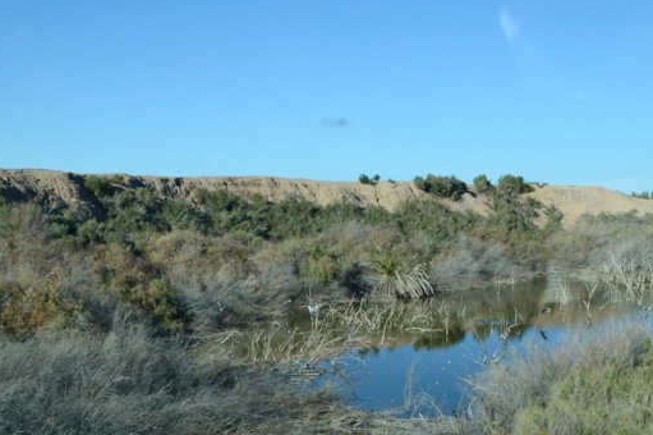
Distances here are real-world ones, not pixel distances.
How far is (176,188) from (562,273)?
77.1ft

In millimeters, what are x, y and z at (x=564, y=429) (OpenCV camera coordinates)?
(2461, 2190, 8843)

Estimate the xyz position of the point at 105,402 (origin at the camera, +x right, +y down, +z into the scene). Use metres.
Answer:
(-2.60, 2.17, 10.04)

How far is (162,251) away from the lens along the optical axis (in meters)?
23.7

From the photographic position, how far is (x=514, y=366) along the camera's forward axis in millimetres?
11747

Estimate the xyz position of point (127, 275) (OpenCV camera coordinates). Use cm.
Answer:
(-423, 124, 1808)

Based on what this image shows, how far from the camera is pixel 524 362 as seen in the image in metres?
11.8

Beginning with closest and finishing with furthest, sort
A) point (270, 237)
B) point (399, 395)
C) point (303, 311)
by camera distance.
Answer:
point (399, 395) → point (303, 311) → point (270, 237)

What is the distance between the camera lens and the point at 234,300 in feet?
67.8

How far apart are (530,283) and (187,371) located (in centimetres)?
2210

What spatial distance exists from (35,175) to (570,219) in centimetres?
3827

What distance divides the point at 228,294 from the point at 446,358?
5999mm

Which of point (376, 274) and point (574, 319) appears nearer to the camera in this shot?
point (574, 319)

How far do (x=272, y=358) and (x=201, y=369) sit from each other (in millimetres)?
2184

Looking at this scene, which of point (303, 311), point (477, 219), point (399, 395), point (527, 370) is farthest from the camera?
point (477, 219)

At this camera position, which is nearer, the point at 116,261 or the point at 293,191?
the point at 116,261

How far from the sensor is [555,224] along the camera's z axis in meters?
53.1

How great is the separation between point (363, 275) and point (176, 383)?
1505 cm

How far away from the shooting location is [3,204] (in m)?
32.9

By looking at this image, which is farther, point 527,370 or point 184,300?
point 184,300

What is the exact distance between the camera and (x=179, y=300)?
1840 centimetres

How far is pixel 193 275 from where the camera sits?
21.3 m

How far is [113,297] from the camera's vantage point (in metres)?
16.1
